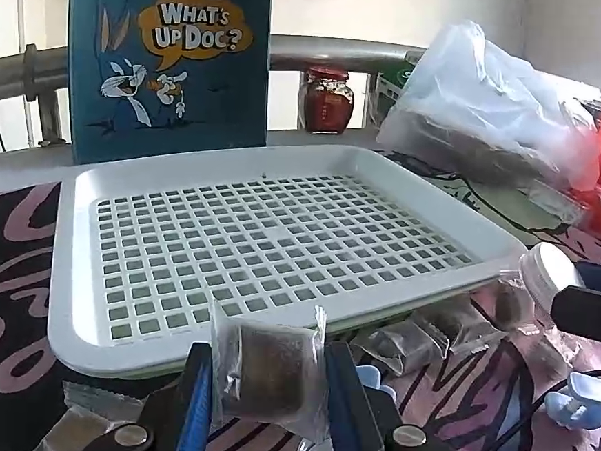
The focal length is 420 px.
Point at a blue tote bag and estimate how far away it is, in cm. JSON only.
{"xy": [168, 24], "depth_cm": 46.1}
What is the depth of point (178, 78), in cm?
49.5
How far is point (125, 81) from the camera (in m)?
0.47
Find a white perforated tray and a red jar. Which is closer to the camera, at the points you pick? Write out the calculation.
White perforated tray: pixel (264, 233), depth ~ 32.4 cm
Red jar: pixel (325, 105), depth ~ 61.5 cm
Compare the depths: 32.4 < 61.5
Answer: white perforated tray
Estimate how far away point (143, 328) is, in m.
0.22
